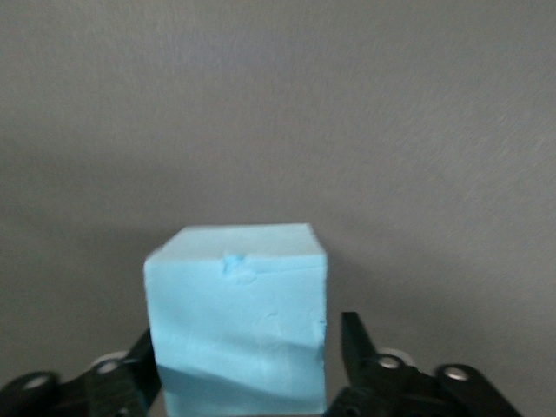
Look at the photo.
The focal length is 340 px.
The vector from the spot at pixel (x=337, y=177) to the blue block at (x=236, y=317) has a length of 85 mm.
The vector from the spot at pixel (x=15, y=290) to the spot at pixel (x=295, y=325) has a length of 148 mm.
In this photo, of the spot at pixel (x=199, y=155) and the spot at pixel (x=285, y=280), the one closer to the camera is the spot at pixel (x=285, y=280).
